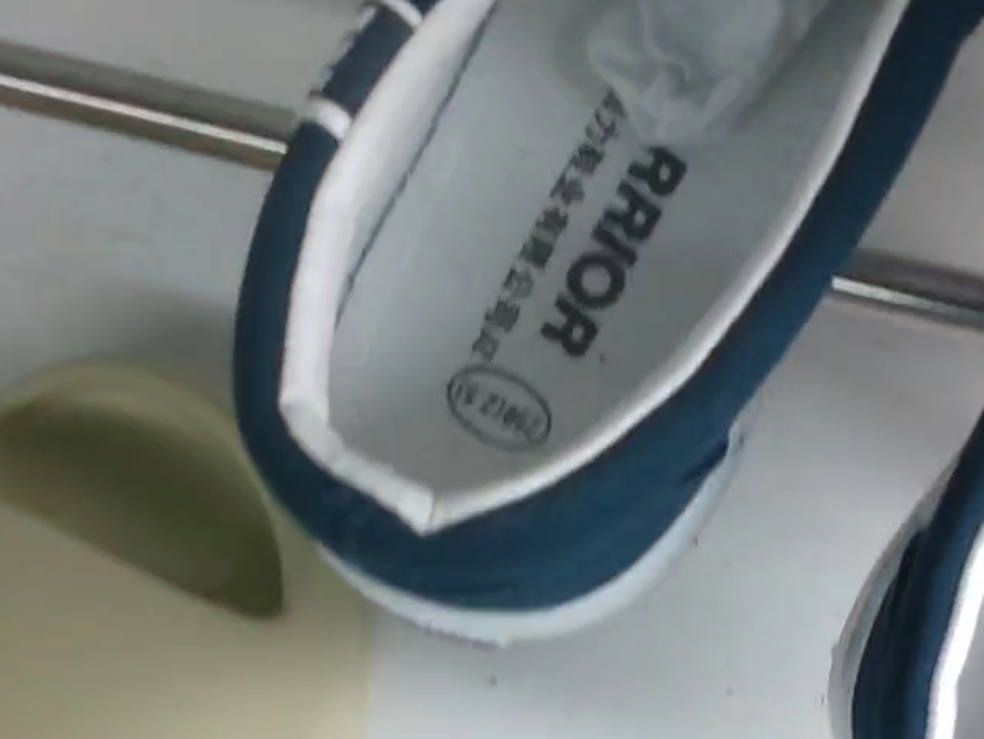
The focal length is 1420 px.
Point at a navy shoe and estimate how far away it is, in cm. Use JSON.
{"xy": [540, 284], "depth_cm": 21.8}
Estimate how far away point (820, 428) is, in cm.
30.8
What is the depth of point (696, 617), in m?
0.307
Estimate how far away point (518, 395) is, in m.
0.216
